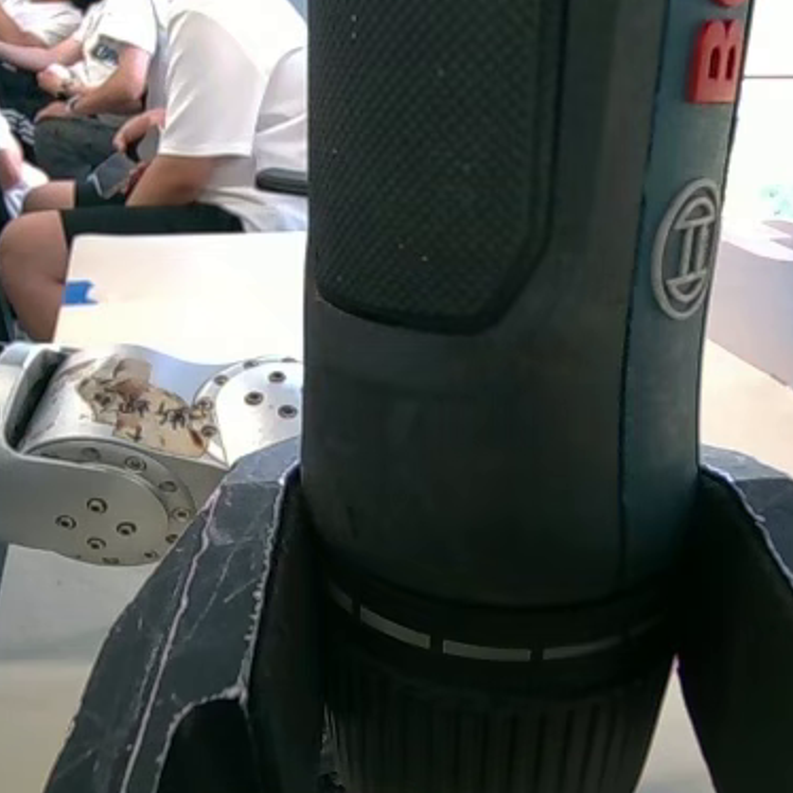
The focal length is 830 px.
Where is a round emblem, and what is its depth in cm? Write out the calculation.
Pixel: (688, 238)
Endpoints: (676, 319), (693, 182)
Span in the image = √((693 - 676)² + (319 - 182)²) = 138 px
Actual span ≈ 1.1 cm
Distance from the camera = focal length × actual span / span in the image = 830 × 1.1 / 138 = 6.6 cm
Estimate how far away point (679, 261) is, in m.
0.064
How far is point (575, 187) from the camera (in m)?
0.059
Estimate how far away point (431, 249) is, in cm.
6.2
